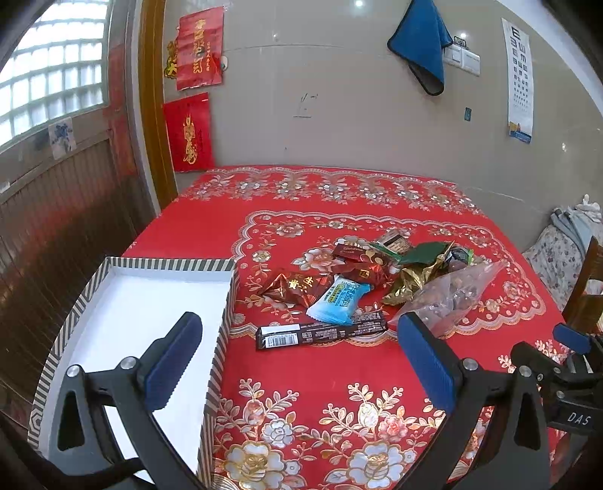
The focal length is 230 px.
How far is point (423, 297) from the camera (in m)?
0.222
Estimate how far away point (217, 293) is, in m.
0.273
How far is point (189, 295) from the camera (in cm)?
26.7
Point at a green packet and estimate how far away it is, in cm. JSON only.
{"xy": [425, 252], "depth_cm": 29.8}
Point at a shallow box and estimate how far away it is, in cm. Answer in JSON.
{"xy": [158, 265], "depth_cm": 27.2}
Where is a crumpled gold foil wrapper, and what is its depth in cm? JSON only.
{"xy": [419, 279], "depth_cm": 28.1}
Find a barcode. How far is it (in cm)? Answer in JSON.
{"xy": [281, 340], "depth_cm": 22.0}
